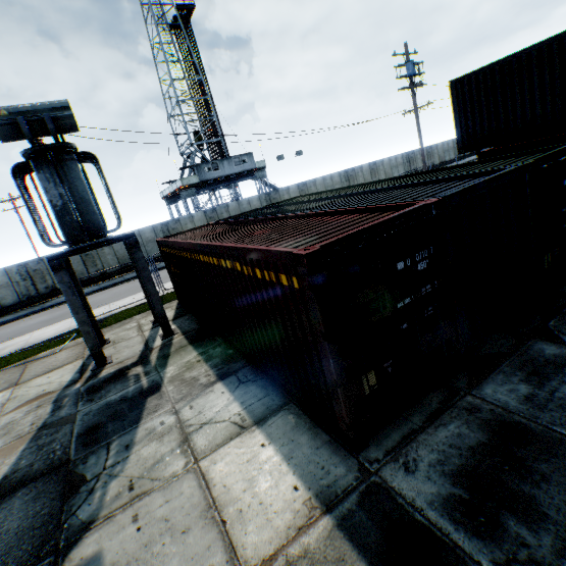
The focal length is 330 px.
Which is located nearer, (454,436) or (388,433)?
(454,436)

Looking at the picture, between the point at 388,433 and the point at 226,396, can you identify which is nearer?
the point at 388,433

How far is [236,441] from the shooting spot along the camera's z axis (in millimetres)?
5660

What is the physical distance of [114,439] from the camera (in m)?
6.62

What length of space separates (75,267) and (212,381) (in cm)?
2470

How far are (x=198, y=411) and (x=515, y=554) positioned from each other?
17.2 ft

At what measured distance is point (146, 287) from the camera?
10670 mm

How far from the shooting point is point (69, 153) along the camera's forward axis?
29.7 feet

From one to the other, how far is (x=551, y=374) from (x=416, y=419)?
7.33ft

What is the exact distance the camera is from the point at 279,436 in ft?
18.0

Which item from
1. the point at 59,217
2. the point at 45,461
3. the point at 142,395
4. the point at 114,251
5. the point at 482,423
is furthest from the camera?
the point at 114,251

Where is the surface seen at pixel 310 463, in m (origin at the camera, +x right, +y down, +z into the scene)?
(0.39, 2.57, 4.83)

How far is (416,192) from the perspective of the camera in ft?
23.9

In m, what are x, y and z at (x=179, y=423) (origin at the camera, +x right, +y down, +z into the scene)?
(-2.02, 2.73, 6.52)

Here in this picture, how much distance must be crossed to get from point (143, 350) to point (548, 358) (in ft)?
33.9

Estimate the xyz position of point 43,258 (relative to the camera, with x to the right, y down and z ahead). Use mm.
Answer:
(-18867, -1996, 25502)

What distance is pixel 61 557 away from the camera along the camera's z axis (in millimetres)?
4512

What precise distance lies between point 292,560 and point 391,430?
2132 mm

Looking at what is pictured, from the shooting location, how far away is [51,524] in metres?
5.06

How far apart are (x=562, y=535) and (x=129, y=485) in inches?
221

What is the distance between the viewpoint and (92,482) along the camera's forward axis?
5.65m

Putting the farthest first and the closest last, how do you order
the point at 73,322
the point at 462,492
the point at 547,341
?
the point at 73,322 → the point at 547,341 → the point at 462,492

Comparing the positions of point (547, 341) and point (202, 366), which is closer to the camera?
point (547, 341)
